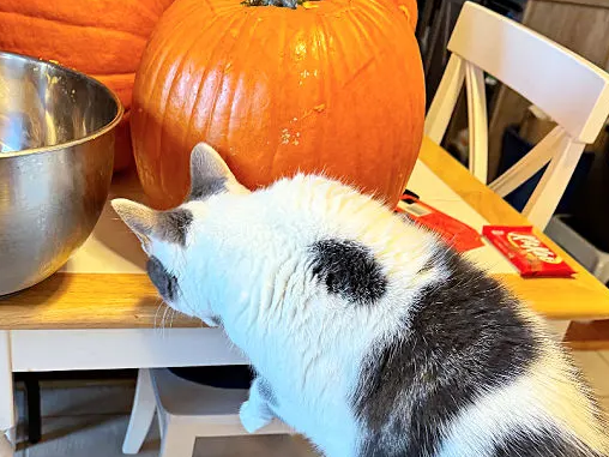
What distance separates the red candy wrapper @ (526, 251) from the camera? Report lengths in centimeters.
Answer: 165.0
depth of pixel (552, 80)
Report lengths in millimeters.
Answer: 2043
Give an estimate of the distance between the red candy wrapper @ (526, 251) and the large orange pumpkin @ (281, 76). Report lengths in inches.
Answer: 18.5
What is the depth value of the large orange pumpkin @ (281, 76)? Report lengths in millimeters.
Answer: 1409
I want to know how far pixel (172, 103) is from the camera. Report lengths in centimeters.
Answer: 145.9
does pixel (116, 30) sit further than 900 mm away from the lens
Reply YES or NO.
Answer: YES
